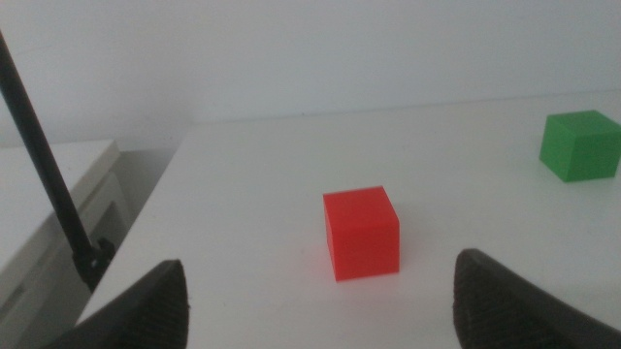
Please compare the point at [301, 201] and the red cube at [361, 233] and say which is nearer to the camera.
Answer: red cube at [361, 233]
how far is the red cube at [361, 233] from the point at [497, 91] in real life
Measure in millimetres. No need to be exact.
Answer: 408
Let me check the distance from the point at [16, 102] to the point at [61, 188]. Measure in millimetres. No need to be exact.
Answer: 95
Need the farther of the point at [61, 188] and the point at [483, 286] from the camera.
Answer: point at [61, 188]
